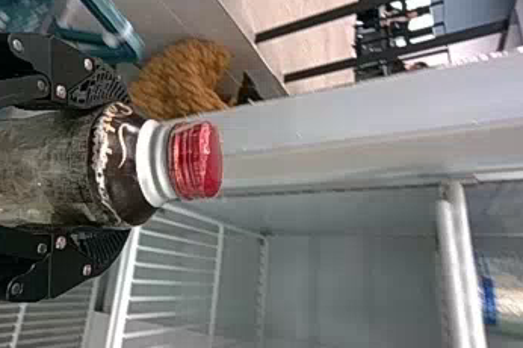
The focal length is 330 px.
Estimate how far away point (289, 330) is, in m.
0.564
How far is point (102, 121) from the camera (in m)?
0.133
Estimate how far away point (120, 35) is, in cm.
21.2
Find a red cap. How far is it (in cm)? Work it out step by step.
Position in the image: (195, 155)
Endpoints: (194, 123), (194, 198)
Size in the image = 198 − 123 = 75 px
Physical size ≈ 3.1 cm
Depth = focal length × physical size / size in the image = 330 × 3.1 / 75 = 13.6 cm
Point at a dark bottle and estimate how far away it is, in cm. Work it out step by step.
Position in the image: (68, 168)
Endpoints: (91, 112), (91, 224)
Size in the image = 224 − 112 = 112 px
Physical size ≈ 4.7 cm
Depth = focal length × physical size / size in the image = 330 × 4.7 / 112 = 13.8 cm
